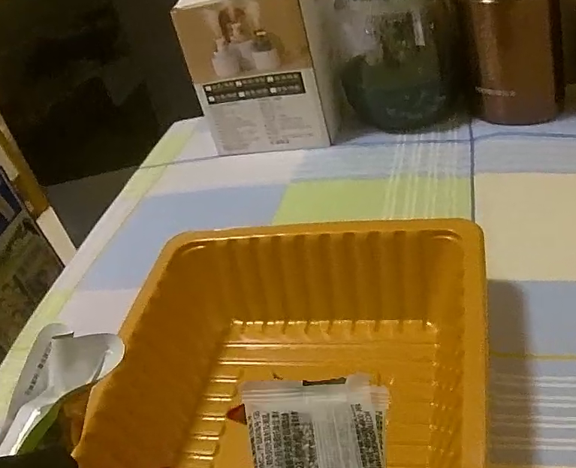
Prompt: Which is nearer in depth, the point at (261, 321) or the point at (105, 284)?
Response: point at (261, 321)

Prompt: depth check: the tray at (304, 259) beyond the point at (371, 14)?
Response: No

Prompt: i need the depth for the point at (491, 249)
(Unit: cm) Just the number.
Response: 40.3

